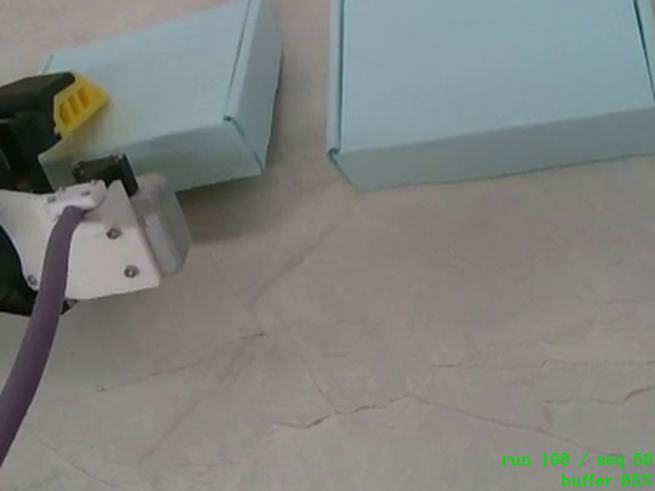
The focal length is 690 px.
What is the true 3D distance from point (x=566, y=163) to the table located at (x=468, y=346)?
approximately 10.0 centimetres
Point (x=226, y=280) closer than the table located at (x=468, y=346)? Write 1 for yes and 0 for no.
0
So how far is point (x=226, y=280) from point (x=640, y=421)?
approximately 20.9 centimetres
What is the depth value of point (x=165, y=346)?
approximately 37.2 centimetres
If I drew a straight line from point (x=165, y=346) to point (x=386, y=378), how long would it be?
approximately 12.4 centimetres
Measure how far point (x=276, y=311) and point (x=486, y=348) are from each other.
approximately 10.7 centimetres
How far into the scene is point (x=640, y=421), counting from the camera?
approximately 28.3 centimetres
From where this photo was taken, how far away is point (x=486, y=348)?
approximately 31.4 centimetres
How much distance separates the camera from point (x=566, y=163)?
approximately 32.8 centimetres
